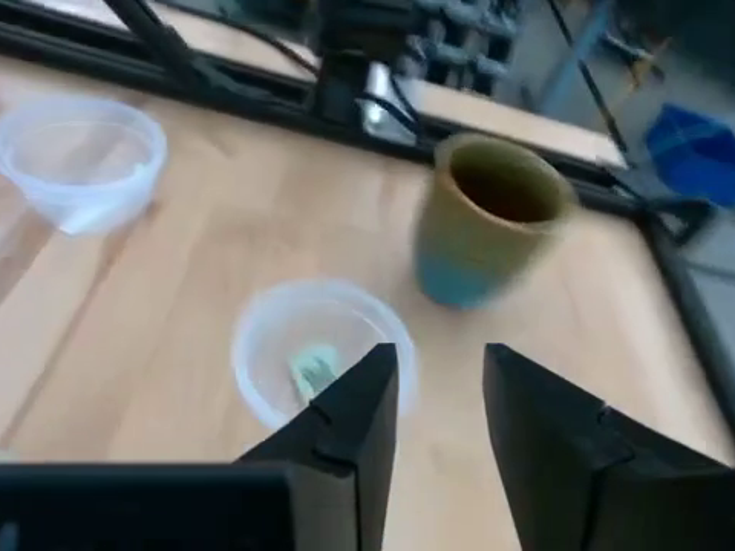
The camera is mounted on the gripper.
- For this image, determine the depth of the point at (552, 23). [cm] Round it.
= 326
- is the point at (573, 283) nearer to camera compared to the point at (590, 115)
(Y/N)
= Y.
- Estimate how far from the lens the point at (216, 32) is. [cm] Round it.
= 57
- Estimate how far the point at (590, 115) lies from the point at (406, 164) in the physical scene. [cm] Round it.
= 243
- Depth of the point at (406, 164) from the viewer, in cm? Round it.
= 52
